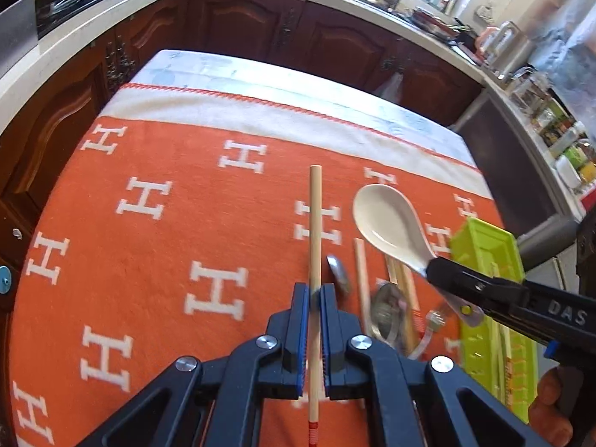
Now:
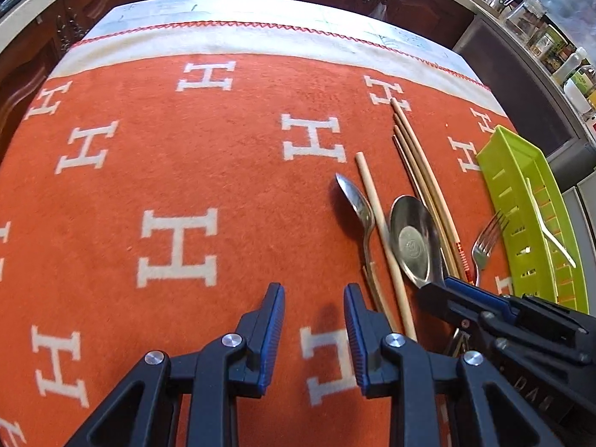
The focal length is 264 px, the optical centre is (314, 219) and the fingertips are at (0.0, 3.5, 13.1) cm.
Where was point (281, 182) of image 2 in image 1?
[292, 255]
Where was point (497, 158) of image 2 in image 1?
[465, 245]
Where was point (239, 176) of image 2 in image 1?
[263, 247]
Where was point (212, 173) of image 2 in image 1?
[244, 243]
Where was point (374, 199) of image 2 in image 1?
[361, 277]
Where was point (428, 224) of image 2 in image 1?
[397, 299]
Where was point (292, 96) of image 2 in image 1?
[307, 185]
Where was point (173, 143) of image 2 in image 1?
[216, 213]
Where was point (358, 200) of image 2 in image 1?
[344, 276]
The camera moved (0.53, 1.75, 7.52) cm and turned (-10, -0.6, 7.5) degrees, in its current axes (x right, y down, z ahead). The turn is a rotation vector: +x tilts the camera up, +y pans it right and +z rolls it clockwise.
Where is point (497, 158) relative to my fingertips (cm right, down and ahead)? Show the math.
Match in image 1: (465, 245)
Lens distortion: too large to triangulate
Estimated depth ~ 21.9 cm
Right of the camera ~ 18.9 cm
Down from the camera ~ -6.2 cm
Offset = (right, down, depth) - fingertips = (18.9, -6.2, 21.9) - (0.0, 3.5, 13.1) = (18.9, -9.7, 8.8) cm
If I closed now, would that point be between the fingertips? no
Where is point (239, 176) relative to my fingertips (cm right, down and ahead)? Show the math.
Match in image 1: (263, 247)
Lens distortion: too large to triangulate
Estimated depth ~ 16.1 cm
Right of the camera = (x - centre x) * depth / focal length = (239 - 314) * 16.1 / 264 = -4.6 cm
Down from the camera = (y - centre y) * depth / focal length = (176 - 219) * 16.1 / 264 = -2.6 cm
Offset = (right, down, depth) - fingertips = (-4.6, -2.6, 16.1) - (0.0, 3.5, 13.1) = (-4.6, -6.1, 3.0) cm
If I closed now, would that point be between the fingertips? no
